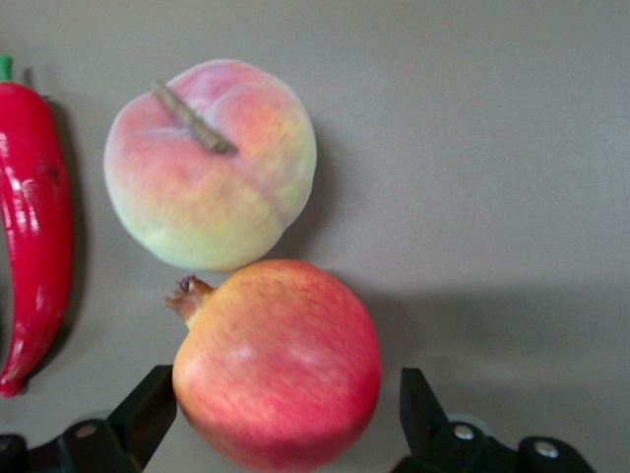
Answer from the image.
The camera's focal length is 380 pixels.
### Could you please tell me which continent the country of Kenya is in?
Africa

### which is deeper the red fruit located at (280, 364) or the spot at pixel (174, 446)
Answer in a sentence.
Comparing the spot at pixel (174, 446) and the red fruit located at (280, 364), the more distant object is the spot at pixel (174, 446).

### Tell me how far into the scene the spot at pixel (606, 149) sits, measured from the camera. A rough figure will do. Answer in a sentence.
The camera is separated from the spot at pixel (606, 149) by 169 millimeters.

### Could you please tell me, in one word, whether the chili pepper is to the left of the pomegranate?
Yes

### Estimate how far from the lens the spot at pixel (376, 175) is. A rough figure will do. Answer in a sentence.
The camera sees the spot at pixel (376, 175) at a depth of 182 millimeters.

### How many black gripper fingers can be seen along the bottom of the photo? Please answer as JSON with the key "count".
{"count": 2}

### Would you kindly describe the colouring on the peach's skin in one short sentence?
The peach's skin has soft, blended patches of pink, yellow and pale green.

